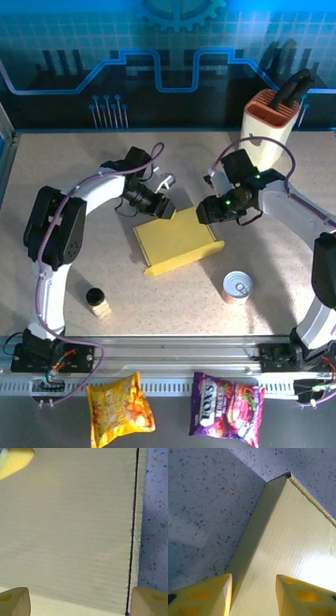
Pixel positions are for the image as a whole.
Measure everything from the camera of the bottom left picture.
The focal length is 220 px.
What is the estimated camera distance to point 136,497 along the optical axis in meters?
0.155

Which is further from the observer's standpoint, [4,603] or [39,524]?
[39,524]

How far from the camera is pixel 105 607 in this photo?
17.5 cm

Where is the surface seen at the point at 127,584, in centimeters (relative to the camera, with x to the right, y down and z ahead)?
(3.2, 3.9, 16.6)

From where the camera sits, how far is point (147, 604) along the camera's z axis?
0.076 meters

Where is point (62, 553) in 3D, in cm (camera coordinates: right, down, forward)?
(-1.8, 1.7, 18.1)

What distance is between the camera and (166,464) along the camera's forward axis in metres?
0.175

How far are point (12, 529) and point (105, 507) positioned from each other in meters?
0.087

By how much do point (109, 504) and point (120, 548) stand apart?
0.110 feet

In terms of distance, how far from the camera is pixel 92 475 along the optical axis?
164mm

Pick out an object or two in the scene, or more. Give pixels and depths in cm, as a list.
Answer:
- paper box [42, 532]: 18.5 cm

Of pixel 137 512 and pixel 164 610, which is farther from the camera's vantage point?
pixel 137 512

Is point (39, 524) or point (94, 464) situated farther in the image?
point (39, 524)

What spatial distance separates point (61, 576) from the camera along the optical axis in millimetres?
184

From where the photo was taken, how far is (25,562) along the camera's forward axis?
194 millimetres

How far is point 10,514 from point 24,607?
0.400 feet

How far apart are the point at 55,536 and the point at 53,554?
15 millimetres

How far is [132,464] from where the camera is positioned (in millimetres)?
152
